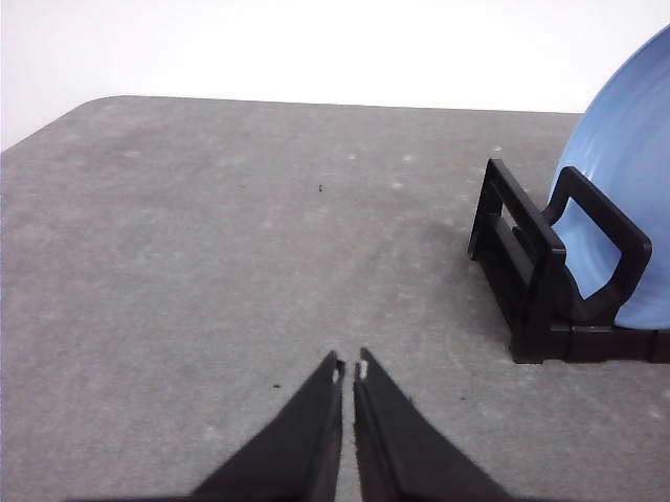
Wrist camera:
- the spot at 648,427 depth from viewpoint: 9.6 in.
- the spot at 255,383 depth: 10.2 in.
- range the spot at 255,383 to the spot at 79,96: 25.5 in.
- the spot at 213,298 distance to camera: 12.5 in.
